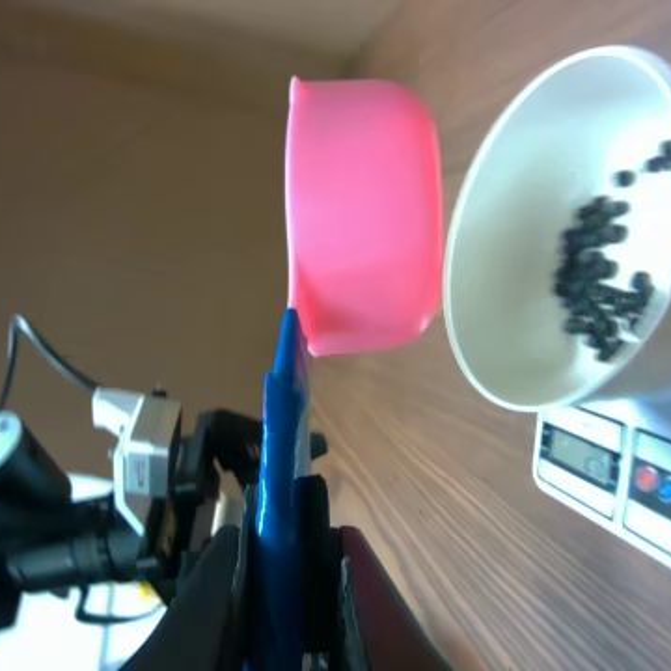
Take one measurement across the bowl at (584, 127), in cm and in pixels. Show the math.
Real size ~ 14.8 cm
Opposite edges: (603, 47), (603, 396)
Size in pixels = 396 - 47 = 349 px
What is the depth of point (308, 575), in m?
0.083
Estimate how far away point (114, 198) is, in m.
0.978
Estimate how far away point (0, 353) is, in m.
0.995
